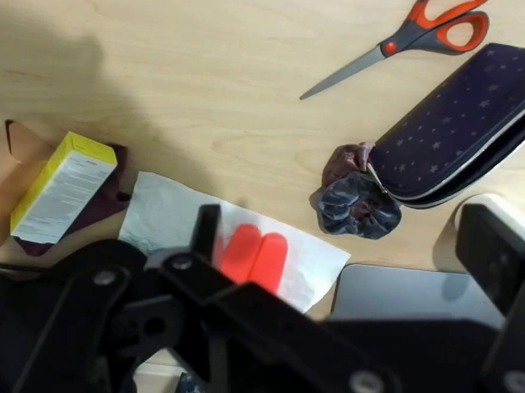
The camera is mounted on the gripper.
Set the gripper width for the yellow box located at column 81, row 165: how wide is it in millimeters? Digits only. 57
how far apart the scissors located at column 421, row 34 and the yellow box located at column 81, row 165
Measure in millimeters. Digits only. 372
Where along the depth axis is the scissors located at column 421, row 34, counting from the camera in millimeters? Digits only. 446
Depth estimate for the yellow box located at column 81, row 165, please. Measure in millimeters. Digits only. 449
